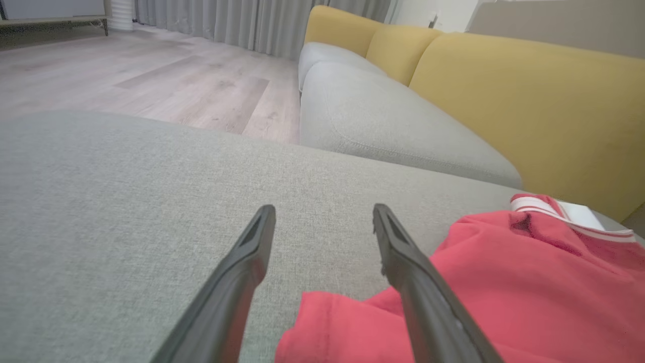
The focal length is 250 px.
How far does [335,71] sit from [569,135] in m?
0.835

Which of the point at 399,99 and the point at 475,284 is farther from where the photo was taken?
the point at 399,99

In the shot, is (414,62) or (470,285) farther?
(414,62)

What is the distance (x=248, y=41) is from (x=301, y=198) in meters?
3.526

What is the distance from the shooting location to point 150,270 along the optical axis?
14.5 centimetres

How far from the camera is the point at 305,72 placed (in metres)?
1.598

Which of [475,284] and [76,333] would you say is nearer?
[76,333]

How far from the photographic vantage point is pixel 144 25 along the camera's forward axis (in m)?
2.817

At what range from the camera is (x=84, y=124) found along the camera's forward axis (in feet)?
0.886

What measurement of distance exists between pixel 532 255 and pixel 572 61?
0.803 meters

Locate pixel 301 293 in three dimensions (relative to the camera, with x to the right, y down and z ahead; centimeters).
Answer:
(-1.3, 6.3, 15.6)

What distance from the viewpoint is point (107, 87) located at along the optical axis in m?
1.195

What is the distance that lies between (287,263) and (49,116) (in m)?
0.342

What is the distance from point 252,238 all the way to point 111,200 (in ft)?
0.534

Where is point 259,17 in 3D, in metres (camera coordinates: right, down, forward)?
(-0.755, -2.131, 2.932)

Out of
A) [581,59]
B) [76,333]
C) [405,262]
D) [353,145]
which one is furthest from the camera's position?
[581,59]

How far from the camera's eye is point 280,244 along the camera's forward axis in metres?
0.183

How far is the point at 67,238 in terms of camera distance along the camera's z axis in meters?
0.147

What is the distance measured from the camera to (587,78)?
0.574m

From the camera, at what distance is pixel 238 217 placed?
195 mm

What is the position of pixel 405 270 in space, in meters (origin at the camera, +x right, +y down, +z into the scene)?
(0.026, 0.024, 0.078)

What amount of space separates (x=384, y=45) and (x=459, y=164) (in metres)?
1.830

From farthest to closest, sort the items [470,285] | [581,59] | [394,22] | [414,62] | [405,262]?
[394,22] → [414,62] → [581,59] → [470,285] → [405,262]
